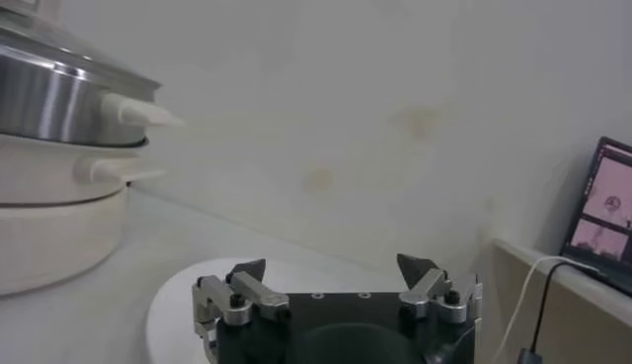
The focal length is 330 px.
From where this photo was taken, how far away is the spot at (219, 38)? No need to be exact.
=> 64 centimetres
Which object lies further away from the lens, the spot at (435, 254) or the spot at (579, 311)?
=> the spot at (435, 254)
Need depth of the spot at (143, 257) from the camera. No need to be exact.
=> 42 centimetres
